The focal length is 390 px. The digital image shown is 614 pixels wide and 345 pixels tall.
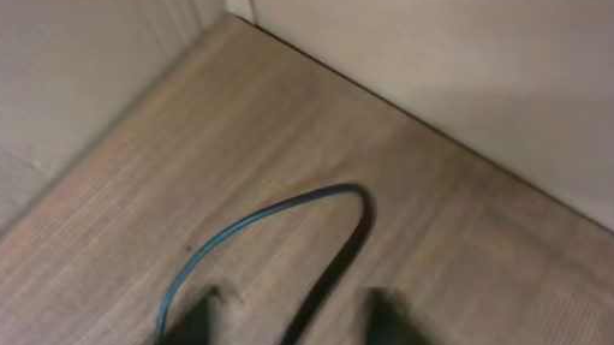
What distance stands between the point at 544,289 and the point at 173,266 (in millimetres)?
261

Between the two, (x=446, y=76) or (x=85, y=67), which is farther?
(x=85, y=67)

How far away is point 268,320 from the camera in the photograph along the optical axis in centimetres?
27.0

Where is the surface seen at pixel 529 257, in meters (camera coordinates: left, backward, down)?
(-0.156, -0.278, 0.060)

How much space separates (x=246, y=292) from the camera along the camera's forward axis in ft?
0.909

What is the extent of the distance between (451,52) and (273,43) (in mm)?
175

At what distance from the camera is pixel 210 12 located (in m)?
0.349

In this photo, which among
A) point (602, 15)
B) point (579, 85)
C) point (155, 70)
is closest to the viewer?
point (602, 15)

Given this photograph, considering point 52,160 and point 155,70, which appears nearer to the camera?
point 52,160

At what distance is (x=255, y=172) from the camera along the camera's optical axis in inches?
12.23

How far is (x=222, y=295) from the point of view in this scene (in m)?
0.277

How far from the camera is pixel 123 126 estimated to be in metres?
0.331

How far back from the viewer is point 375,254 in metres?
0.283

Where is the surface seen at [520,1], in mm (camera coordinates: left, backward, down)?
(-100, -181, -80)

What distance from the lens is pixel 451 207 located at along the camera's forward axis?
0.293 metres

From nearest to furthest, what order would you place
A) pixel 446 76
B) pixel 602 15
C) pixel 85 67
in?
pixel 602 15 → pixel 446 76 → pixel 85 67

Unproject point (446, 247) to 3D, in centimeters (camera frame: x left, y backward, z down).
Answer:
(-10.0, -28.3, 5.3)

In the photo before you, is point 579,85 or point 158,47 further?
point 158,47

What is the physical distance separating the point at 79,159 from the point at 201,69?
130 mm

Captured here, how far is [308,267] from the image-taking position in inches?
11.09

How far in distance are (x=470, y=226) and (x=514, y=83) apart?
111mm

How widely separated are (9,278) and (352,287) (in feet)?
0.845

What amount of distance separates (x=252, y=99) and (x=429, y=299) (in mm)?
210
